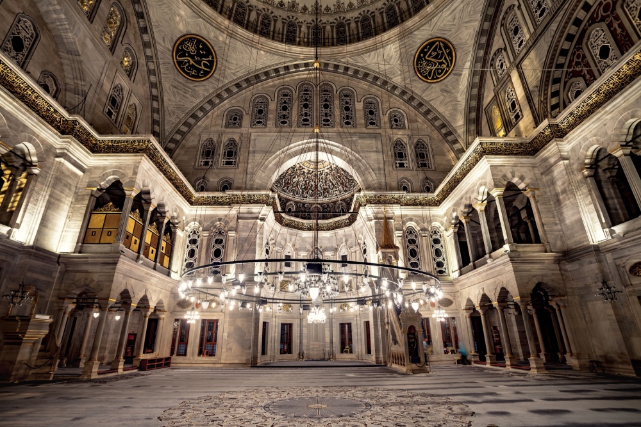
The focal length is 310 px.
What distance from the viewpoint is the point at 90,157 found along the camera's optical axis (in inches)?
431

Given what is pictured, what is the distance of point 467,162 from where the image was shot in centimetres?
1247

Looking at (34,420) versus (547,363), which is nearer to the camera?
(34,420)

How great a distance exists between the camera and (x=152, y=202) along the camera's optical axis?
12086 millimetres

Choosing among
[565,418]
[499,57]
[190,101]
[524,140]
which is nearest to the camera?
[565,418]

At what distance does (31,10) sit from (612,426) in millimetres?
16452

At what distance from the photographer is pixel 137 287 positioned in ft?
36.6

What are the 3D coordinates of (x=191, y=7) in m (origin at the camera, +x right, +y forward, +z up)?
(-6.21, 14.84, 9.98)

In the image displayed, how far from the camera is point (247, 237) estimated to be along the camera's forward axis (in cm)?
1488

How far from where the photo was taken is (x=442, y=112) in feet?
55.9

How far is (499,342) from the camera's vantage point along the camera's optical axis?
14562mm

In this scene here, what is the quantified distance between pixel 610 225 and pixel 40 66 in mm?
18192

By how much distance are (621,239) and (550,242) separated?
2007 millimetres

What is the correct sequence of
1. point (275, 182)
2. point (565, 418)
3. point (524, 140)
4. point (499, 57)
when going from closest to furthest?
point (565, 418)
point (524, 140)
point (499, 57)
point (275, 182)

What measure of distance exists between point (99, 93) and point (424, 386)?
14.6 m

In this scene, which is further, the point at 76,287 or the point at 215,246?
the point at 215,246

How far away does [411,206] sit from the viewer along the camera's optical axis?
51.9 feet

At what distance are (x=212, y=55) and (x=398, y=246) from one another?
13893mm

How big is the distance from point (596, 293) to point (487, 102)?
9877 millimetres

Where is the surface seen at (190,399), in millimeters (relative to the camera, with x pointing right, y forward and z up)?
(-2450, 5766, -3504)

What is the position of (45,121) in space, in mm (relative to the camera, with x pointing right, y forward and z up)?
(-8318, 9273, 2789)

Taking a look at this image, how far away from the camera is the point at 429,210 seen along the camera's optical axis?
15.9m

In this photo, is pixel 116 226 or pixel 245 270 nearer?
pixel 116 226
